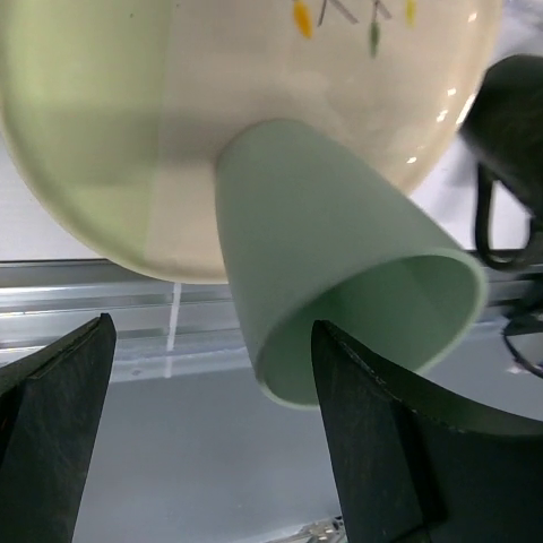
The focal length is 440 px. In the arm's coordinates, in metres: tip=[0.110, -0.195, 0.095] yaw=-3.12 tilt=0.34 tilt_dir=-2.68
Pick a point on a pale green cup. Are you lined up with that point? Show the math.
Pale green cup: pixel (344, 294)
Going straight down, the gripper lands at: (163, 197)
Gap right in the image: about 0.060 m
Gap up in the image: about -0.014 m
Image right, in the arm's axes = (cos(yaw), sin(yaw)) = (cos(-3.12), sin(-3.12)) = (-1.000, -0.022)
Image up, in the arm's axes = (-sin(yaw), cos(yaw)) = (0.022, -1.000)
Move = gap right * image right + gap up * image up = 0.060 * (-1.000, -0.022) + (-0.014) * (0.022, -1.000) = (-0.060, 0.013) m
Goal = tip + move = (0.110, -0.195) + (-0.060, 0.013) = (0.050, -0.182) m
Distance to move = sqrt((-0.060)^2 + 0.013^2) = 0.061 m
Lined up (within 0.02 m)? 0.061 >= 0.02, so no
